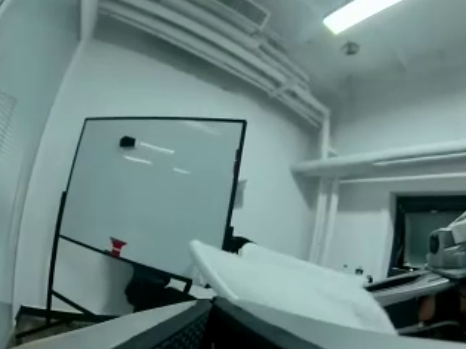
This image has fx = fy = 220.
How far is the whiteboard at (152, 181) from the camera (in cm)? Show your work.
Real size ≈ 84.4 cm
Edges: (136, 262), (165, 119)
Size in the image = √((165 − 136)² + (262 − 119)²) = 146 px
Depth = focal length × real size ÷ size in the image = 220 × 84.4 ÷ 146 = 127.2 cm
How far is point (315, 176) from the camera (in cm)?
295.5
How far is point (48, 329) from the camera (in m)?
1.318
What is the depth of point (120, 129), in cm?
138.0
